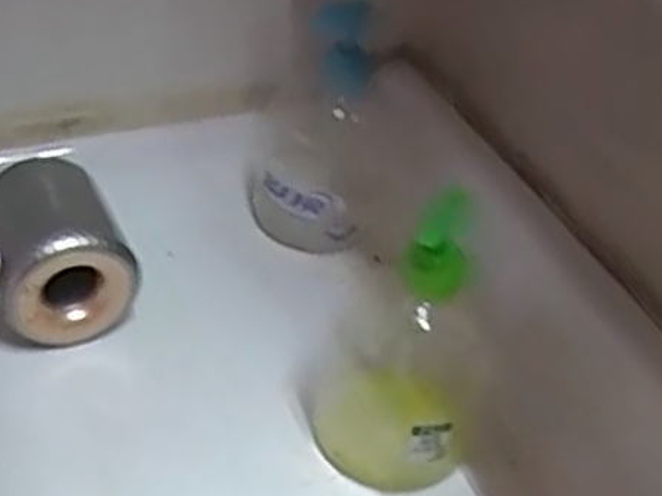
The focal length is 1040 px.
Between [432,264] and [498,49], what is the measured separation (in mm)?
287

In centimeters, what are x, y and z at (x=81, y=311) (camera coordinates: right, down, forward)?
(-13.9, 3.5, 57.4)

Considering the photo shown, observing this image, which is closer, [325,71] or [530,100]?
[325,71]

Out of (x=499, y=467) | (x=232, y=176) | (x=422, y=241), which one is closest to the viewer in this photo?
(x=422, y=241)

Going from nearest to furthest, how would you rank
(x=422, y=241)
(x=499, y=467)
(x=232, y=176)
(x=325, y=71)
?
(x=422, y=241), (x=499, y=467), (x=325, y=71), (x=232, y=176)

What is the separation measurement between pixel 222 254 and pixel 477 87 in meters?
0.21

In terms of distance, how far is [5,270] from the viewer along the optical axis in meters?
0.55

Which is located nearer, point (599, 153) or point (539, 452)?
point (539, 452)

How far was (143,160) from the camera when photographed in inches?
26.17

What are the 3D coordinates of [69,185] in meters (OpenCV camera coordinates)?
(-0.140, -0.034, 0.555)

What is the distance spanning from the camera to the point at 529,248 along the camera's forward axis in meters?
0.61

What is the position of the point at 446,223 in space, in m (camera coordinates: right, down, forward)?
(0.051, -0.011, 0.452)

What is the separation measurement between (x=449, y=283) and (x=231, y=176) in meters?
0.24

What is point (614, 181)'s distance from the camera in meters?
0.71

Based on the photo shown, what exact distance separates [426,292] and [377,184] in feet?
0.64

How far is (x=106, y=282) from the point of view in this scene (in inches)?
22.46

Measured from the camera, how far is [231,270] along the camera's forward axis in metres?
0.65

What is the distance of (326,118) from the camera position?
0.63 meters

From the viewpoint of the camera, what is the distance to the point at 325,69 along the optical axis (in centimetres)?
59.9

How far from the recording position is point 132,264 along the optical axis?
0.57 metres

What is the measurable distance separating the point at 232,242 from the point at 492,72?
0.21 m

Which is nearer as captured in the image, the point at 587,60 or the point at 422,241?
the point at 422,241

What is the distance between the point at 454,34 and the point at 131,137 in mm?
225
